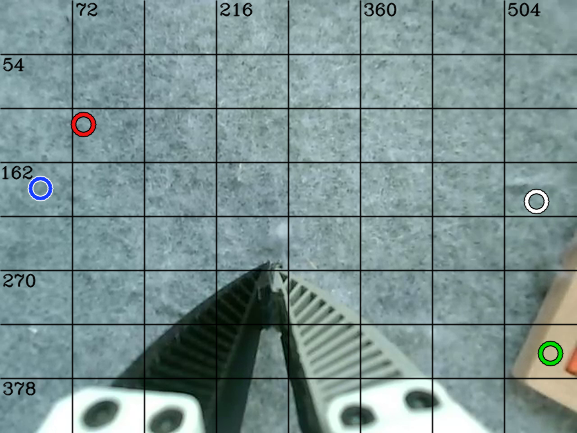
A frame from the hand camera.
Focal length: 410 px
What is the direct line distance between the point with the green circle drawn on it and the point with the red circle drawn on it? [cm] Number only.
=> 16.7
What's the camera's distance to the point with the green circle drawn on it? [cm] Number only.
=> 12.3
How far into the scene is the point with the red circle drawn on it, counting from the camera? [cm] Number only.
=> 14.0
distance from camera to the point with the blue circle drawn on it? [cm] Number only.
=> 13.8
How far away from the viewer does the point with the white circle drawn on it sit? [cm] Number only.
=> 13.5
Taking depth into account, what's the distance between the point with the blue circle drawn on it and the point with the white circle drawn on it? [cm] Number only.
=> 16.6
